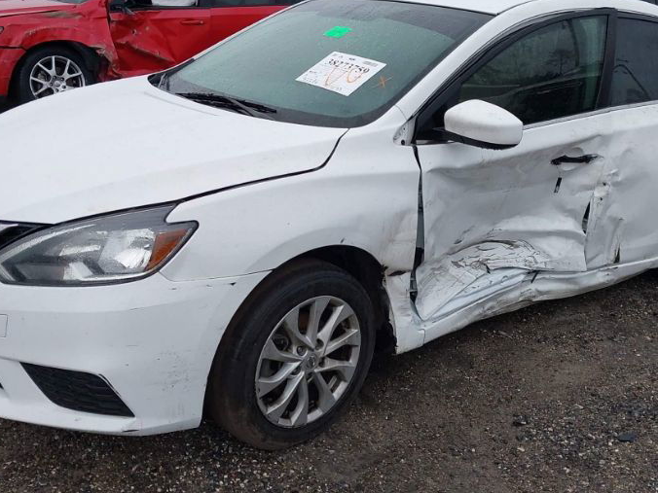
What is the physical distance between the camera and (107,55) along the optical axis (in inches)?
306

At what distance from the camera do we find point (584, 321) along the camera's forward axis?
4.09 meters

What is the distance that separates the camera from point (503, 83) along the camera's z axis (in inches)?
130

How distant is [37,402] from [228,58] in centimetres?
189

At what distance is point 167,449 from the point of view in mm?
2891

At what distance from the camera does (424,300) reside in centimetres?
319

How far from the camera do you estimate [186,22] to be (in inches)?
312

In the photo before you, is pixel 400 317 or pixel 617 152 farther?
pixel 617 152

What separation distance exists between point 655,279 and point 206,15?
206 inches

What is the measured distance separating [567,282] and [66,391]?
2298mm

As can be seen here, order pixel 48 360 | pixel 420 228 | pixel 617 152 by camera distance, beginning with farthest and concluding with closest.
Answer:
pixel 617 152, pixel 420 228, pixel 48 360

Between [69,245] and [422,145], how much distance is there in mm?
1330

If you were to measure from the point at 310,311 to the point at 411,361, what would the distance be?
0.97m

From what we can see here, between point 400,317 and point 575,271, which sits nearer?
point 400,317

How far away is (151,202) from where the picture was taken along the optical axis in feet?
8.18

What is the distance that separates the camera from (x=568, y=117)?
3.54 metres

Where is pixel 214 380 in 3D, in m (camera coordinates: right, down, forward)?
(-0.37, 0.43, 2.63)

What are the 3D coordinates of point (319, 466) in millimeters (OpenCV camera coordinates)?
(-31, 772, 2861)

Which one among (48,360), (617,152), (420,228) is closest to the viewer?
(48,360)

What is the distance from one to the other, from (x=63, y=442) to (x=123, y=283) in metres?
0.82

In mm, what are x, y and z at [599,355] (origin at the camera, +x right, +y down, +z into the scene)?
(1267, 511, 3748)

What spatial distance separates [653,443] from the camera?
121 inches

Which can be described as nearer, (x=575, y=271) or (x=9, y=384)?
(x=9, y=384)
